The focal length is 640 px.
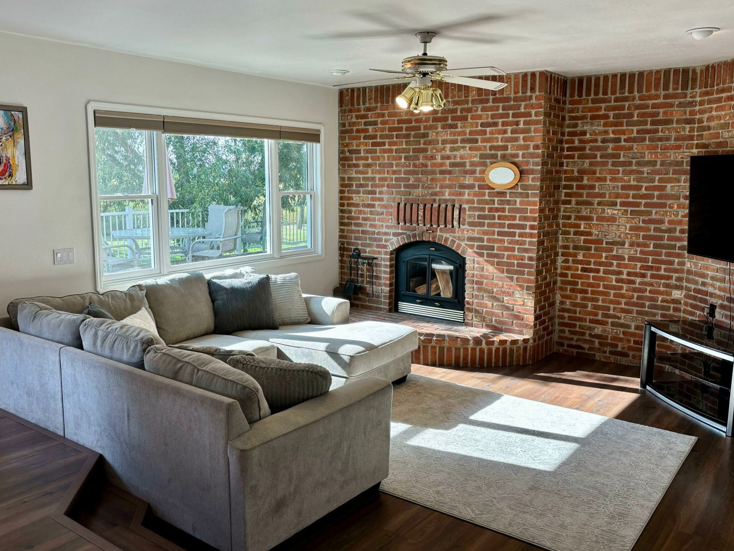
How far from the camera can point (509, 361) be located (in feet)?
18.8

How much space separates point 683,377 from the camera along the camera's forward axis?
5.25 metres

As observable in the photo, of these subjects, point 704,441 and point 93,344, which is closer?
point 93,344

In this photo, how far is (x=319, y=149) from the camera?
258 inches

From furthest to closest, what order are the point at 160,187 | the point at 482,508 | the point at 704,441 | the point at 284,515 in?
the point at 160,187
the point at 704,441
the point at 482,508
the point at 284,515

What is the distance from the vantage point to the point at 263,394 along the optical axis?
2.79 metres

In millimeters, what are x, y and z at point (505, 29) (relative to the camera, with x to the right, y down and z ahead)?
(824, -1470, 3868)

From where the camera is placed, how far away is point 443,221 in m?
6.14

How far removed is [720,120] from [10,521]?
5323 millimetres

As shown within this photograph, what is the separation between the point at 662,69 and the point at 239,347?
4063 millimetres

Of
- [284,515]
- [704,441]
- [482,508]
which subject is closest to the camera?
[284,515]

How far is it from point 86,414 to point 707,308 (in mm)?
4598

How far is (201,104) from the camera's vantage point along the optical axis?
5.30 metres

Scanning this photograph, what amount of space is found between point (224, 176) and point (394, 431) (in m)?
2.86

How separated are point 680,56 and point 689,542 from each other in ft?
11.3

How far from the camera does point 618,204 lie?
18.7 ft

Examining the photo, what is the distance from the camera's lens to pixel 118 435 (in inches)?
118

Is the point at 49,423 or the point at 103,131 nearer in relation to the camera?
the point at 49,423

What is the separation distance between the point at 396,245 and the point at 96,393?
3862 millimetres

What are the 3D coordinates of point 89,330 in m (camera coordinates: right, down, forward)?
(-1.43, 0.28, 3.29)

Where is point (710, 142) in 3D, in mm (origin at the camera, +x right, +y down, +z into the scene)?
(2710, -1047, 5150)

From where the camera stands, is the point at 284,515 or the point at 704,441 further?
the point at 704,441

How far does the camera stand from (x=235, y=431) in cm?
251
